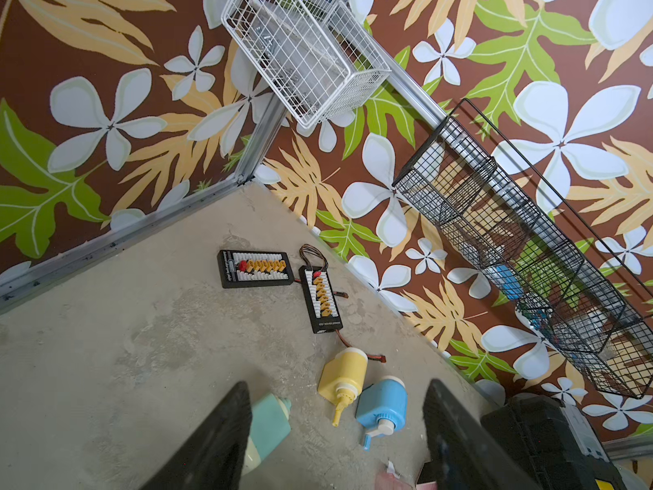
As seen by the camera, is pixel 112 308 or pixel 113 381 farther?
pixel 112 308

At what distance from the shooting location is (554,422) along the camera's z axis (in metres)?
0.551

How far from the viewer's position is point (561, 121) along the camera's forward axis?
1.506 feet

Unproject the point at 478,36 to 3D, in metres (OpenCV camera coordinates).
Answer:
(0.265, -0.339, 0.456)

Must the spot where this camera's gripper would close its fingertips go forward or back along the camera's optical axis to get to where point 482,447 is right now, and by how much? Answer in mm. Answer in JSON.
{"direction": "back", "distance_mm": 32}

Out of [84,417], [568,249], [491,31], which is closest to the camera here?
[84,417]

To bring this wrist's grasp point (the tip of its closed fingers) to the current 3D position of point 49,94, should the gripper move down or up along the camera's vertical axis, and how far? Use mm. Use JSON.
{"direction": "up", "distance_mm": 176}

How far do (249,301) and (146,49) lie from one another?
36.5 cm

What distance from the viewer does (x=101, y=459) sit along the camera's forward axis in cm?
30.9

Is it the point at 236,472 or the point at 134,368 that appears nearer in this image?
the point at 236,472

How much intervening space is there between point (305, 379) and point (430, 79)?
0.568 m

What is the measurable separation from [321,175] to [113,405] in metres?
0.544

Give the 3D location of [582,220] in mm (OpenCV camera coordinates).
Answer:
(482, -43, 488)

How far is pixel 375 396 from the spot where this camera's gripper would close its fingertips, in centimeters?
44.4

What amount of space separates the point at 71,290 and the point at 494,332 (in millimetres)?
855

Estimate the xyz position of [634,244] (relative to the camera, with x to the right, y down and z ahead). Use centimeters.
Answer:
(59.5, -0.1, 49.4)

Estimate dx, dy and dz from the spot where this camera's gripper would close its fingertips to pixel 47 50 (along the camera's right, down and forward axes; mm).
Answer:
(-235, -199, 141)

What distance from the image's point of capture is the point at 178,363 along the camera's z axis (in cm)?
39.6

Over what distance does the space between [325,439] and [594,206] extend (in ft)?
2.068

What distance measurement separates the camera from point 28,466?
0.282m

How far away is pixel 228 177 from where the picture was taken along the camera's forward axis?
73.1 cm

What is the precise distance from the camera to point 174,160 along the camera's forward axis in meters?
0.487

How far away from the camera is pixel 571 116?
0.451 meters

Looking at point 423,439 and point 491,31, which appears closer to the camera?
point 491,31

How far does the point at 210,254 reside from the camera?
523 mm

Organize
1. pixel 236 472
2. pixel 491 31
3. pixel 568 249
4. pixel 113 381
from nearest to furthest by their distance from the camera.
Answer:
pixel 236 472 < pixel 113 381 < pixel 491 31 < pixel 568 249

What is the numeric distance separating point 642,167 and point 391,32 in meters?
0.497
